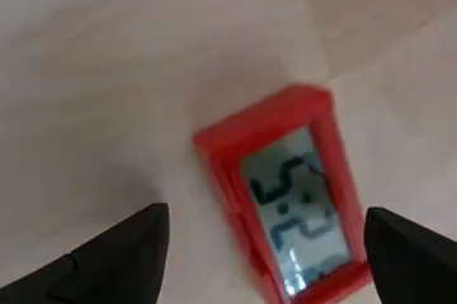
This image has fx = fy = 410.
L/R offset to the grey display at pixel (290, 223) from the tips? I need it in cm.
Right by 0.7 cm.
